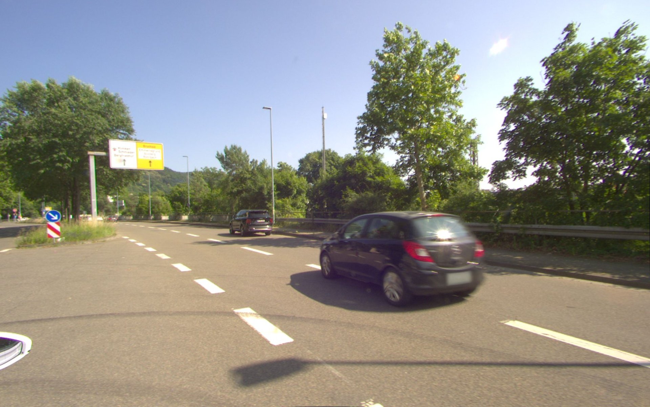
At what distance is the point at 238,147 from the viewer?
1672 inches

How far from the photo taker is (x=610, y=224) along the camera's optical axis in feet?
29.3

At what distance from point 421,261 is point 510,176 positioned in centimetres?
925

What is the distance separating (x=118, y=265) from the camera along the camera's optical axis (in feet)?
31.4

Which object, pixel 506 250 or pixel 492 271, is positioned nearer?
pixel 492 271

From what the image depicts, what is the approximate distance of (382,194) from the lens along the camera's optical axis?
20.2 metres

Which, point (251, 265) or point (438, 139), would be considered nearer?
point (251, 265)

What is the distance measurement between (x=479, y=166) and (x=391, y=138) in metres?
6.18

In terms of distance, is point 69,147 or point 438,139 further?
point 69,147

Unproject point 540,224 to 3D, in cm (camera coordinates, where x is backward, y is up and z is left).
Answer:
(-1076, -47, -696)

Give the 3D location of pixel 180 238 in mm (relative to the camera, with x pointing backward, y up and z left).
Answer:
(-19773, -1650, 8590)

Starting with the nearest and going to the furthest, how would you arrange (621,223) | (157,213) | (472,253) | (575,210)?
1. (472,253)
2. (621,223)
3. (575,210)
4. (157,213)

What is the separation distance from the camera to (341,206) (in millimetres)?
21158

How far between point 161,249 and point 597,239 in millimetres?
15412

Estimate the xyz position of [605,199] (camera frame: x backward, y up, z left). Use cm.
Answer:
(-1069, 33, -900)

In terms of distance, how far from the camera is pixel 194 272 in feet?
27.9

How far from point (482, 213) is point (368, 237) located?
8.60 m

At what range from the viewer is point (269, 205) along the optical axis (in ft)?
106

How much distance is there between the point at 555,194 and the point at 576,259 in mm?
3196

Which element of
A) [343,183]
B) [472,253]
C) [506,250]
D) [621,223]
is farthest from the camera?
[343,183]

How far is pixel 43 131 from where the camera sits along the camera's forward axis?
2657cm

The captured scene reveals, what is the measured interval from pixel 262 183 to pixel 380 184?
15001 mm

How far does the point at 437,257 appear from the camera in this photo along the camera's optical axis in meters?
4.73
